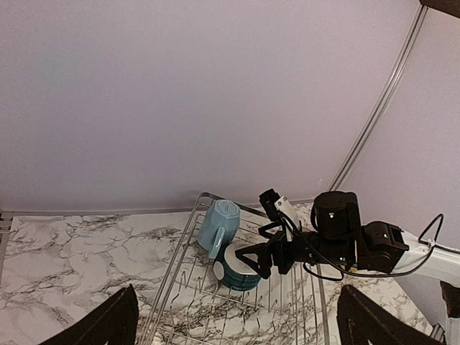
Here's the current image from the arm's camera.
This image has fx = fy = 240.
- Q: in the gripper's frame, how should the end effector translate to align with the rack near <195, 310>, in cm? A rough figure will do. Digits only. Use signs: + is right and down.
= [-8, 34]
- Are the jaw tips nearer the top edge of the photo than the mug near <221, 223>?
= no
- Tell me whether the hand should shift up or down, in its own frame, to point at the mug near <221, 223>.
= down
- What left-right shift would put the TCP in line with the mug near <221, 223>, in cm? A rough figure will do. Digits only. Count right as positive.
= -3
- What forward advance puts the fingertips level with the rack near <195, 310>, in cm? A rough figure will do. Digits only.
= 22
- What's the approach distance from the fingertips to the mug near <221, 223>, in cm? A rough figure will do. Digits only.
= 35
